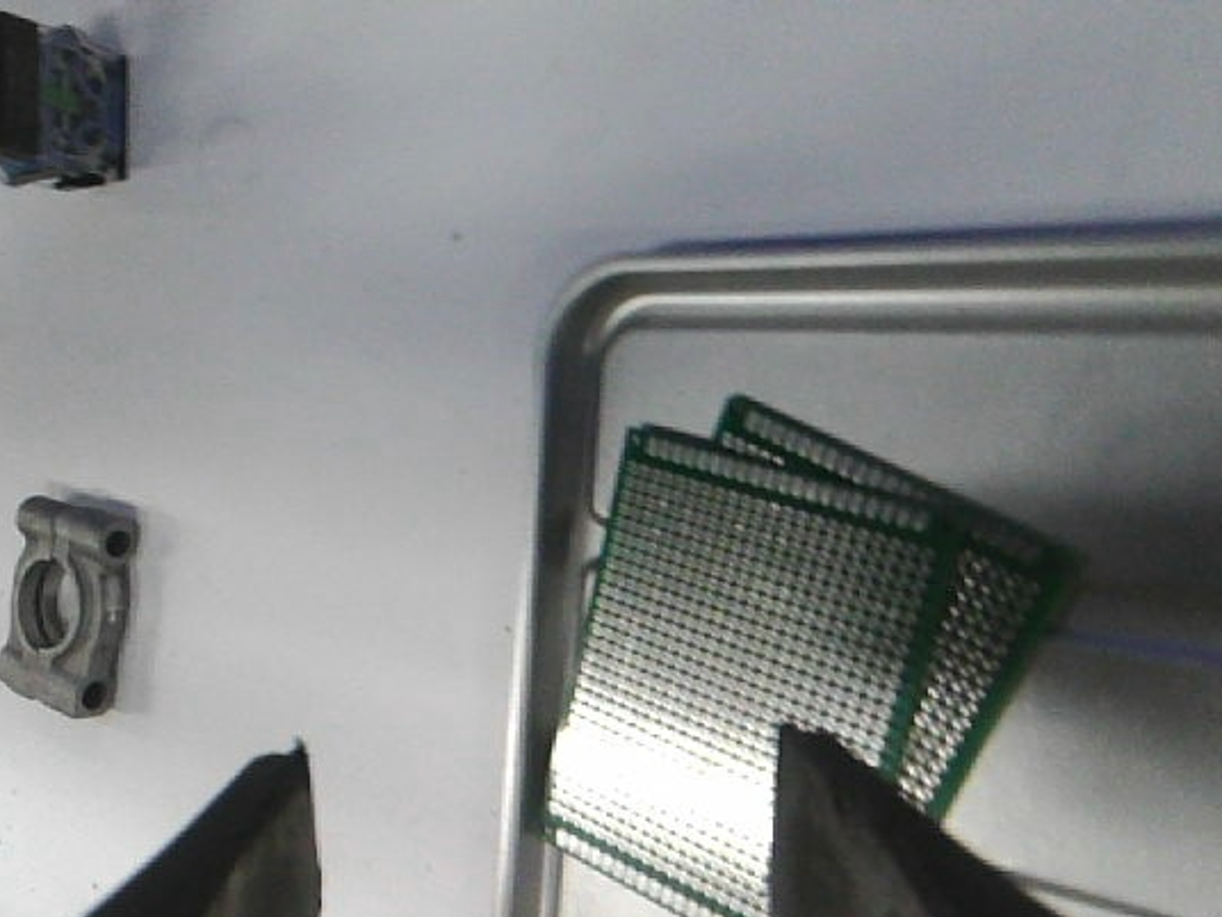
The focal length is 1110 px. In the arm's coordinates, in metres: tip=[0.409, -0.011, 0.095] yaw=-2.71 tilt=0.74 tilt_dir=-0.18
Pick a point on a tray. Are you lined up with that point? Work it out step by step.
Tray: at (1065, 377)
Spot straight below the gripper: (839, 723)
Gap right in the image ~ 0.037 m
Gap up in the image ~ 0.054 m
Image right, in the arm's axes = (cos(yaw), sin(yaw)) = (cos(-2.71), sin(-2.71)) = (-0.908, -0.418)
Image up, in the arm's axes = (-sin(yaw), cos(yaw)) = (0.418, -0.908)
Move = gap right * image right + gap up * image up = 0.037 * (-0.908, -0.418) + 0.054 * (0.418, -0.908) = (-0.011, -0.064) m
Goal = tip + move = (0.409, -0.011) + (-0.011, -0.064) = (0.398, -0.075) m
Length of the move = sqrt((-0.011)**2 + (-0.064)**2) = 0.065 m
Lined up (within 0.02 m)? 0.065 >= 0.02, so no
